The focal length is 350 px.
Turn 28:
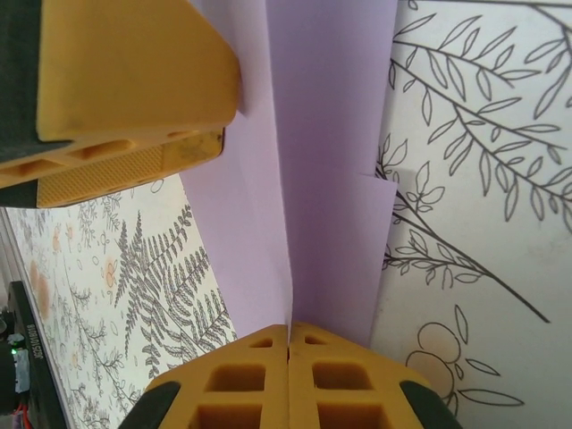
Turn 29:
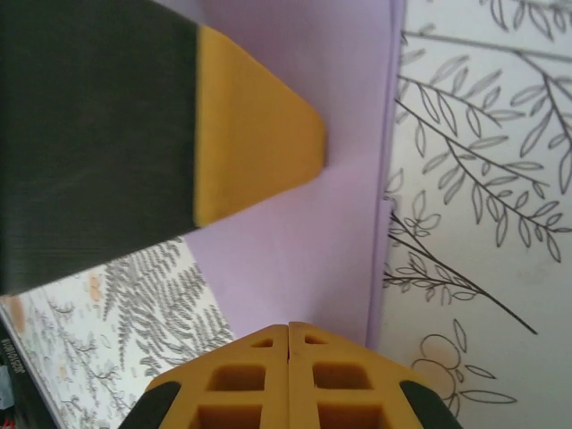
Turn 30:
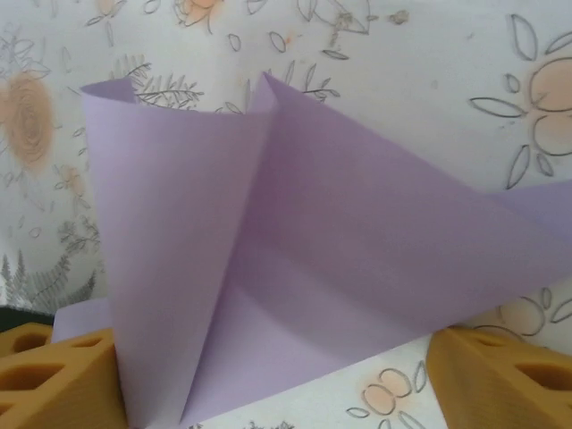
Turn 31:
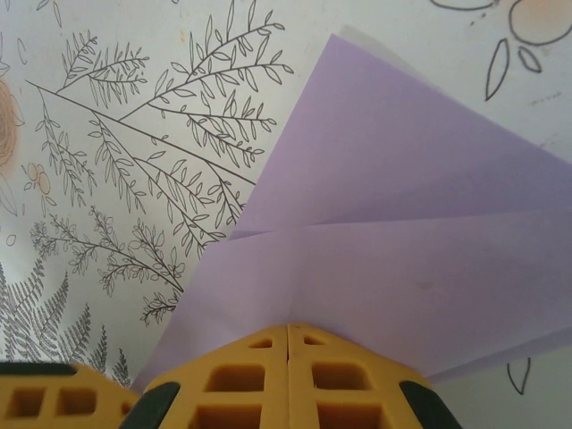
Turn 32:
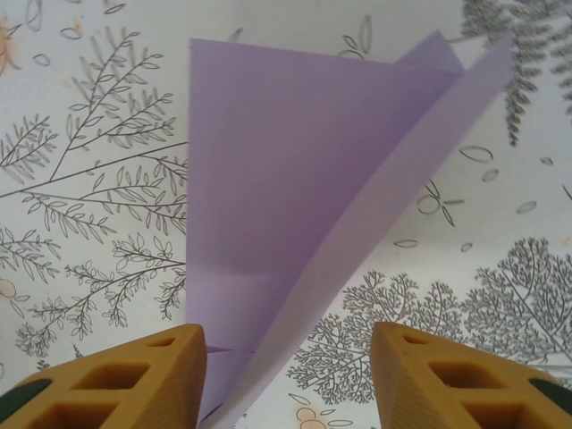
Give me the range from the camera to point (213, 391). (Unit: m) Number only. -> 0.150
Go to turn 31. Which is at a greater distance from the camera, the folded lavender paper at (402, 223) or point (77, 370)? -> point (77, 370)
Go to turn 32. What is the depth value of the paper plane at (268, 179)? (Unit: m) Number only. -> 0.121
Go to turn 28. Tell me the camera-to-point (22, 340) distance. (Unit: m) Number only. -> 0.318
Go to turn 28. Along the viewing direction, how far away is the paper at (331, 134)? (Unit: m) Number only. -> 0.084
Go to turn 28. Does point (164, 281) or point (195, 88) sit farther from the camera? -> point (164, 281)
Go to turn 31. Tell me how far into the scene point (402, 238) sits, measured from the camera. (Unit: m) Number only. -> 0.075
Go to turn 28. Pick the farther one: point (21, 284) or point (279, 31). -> point (21, 284)
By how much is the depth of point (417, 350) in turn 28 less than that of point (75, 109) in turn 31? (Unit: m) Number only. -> 0.057
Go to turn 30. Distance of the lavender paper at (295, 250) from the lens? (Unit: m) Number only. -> 0.102
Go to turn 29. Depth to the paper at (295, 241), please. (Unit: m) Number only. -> 0.103
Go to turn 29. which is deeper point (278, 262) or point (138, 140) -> point (278, 262)
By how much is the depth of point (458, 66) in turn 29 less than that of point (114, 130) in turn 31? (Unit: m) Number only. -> 0.049
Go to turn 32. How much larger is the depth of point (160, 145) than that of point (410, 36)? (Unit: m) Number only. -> 0.023
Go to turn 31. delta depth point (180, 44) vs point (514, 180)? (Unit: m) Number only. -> 0.036
